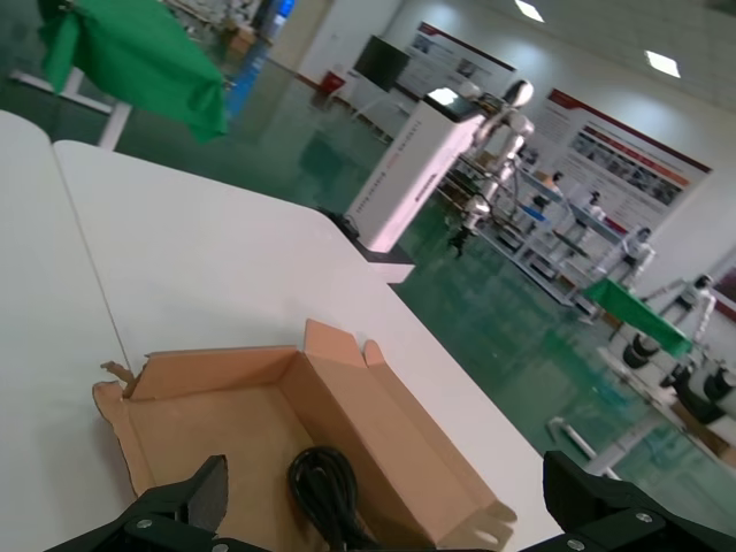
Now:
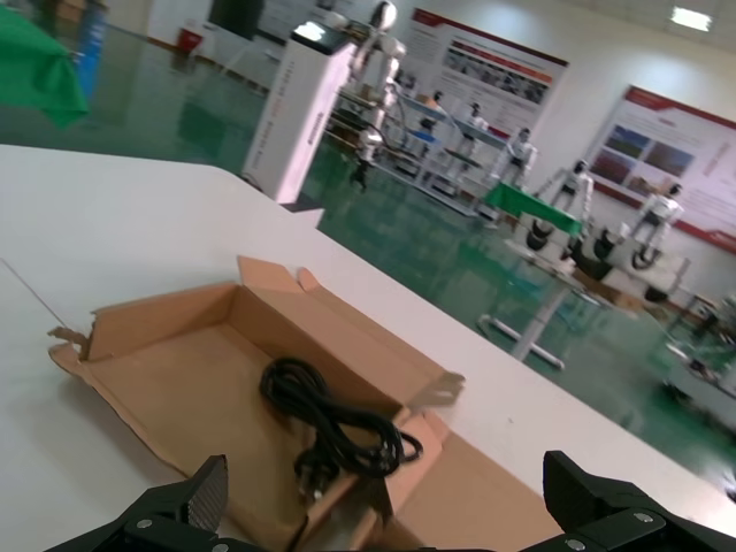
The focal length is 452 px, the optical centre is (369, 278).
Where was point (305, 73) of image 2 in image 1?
[428, 134]
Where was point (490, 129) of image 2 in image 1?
[606, 220]
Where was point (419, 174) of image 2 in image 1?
[520, 249]
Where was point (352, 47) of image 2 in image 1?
[480, 118]
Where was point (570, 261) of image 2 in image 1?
[671, 390]
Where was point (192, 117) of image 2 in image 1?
[316, 151]
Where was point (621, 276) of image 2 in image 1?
[733, 427]
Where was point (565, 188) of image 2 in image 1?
[680, 299]
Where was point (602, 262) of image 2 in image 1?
[711, 404]
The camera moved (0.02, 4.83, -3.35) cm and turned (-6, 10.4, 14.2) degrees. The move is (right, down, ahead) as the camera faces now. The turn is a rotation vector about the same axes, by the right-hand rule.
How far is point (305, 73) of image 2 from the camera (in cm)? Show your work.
Same point in image 1: (428, 134)
Lens distortion: small
With the camera's turn undone = (428, 134) rotated by (6, -10.4, -14.2) degrees = (302, 80)
Shift in y = 80 - 73 = 7 px, too small to triangulate
Depth by eye ≈ 206.0 cm
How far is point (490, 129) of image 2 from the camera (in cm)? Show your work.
Same point in image 1: (606, 220)
Lens distortion: small
With the camera's turn undone = (606, 220) rotated by (6, -10.4, -14.2) degrees = (489, 133)
Shift in y = 133 - 129 = 4 px, too small to triangulate
Depth by eye ≈ 450.0 cm
